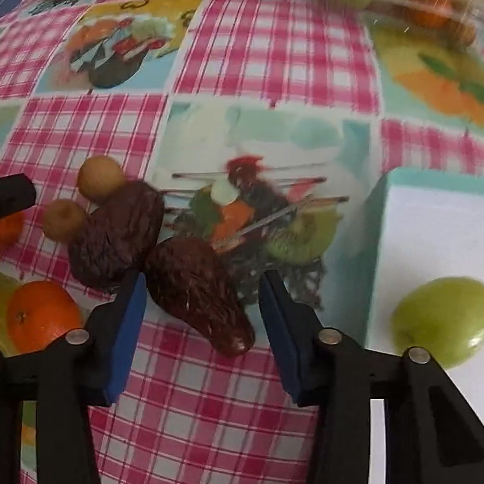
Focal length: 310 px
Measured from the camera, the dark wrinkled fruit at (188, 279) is 11.1 centimeters away.
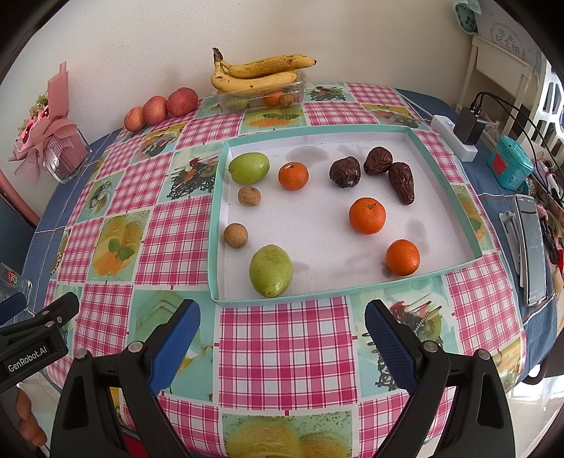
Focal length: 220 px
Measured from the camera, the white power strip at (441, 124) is 29.0 centimeters away.
